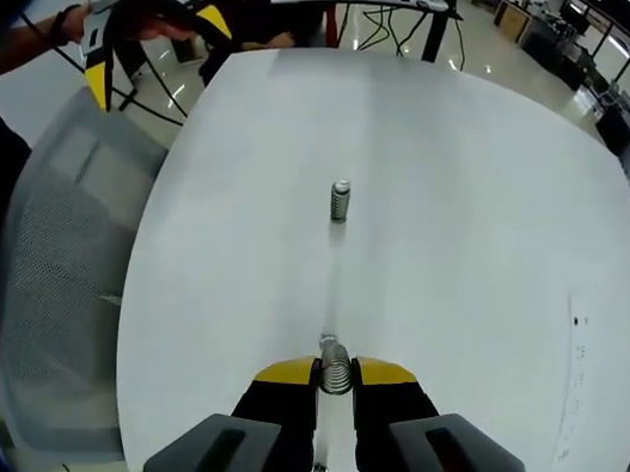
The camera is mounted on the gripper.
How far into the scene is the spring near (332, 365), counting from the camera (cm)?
Somewhere near 10.8 centimetres.
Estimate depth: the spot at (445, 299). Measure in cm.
Around 21.7 centimetres.
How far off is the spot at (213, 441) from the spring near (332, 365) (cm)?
Close to 7.4 centimetres.
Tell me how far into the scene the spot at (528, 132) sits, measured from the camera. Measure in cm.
Depth: 31.6 centimetres.
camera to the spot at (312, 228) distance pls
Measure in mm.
249 millimetres or so.
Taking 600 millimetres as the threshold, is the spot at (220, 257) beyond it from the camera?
no
